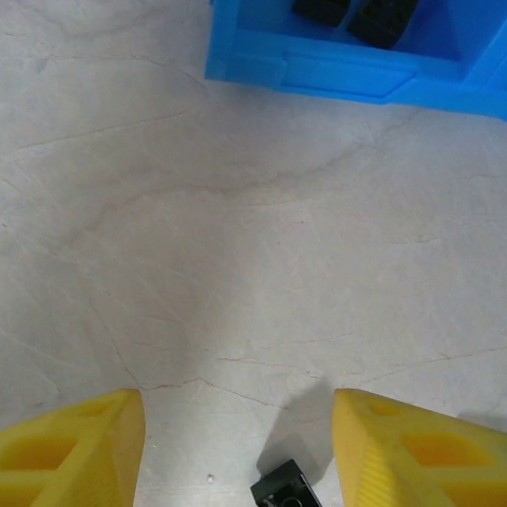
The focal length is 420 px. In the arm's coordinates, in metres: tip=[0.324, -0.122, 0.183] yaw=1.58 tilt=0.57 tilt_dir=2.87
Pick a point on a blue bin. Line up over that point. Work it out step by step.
Blue bin: at (462, 52)
Spot straight below the gripper: (188, 338)
Gap right in the picture ~ 0.146 m
Gap up in the picture ~ 0.159 m
Picture right, in the arm's axes = (cos(yaw), sin(yaw)) = (cos(1.58), sin(1.58)) = (-0.009, 1.000)
Picture up, in the arm's axes = (-sin(yaw), cos(yaw)) = (-1.000, -0.009)
Move = gap right * picture right + gap up * picture up = 0.146 * (-0.009, 1.000) + 0.159 * (-1.000, -0.009) = (-0.160, 0.145) m
New position = tip + move = (0.324, -0.122) + (-0.160, 0.145) = (0.164, 0.023) m
Distance to move = sqrt((-0.160)**2 + 0.145**2) = 0.216 m
Lined up to begin with (within 0.02 m)? 0.216 >= 0.02, so no
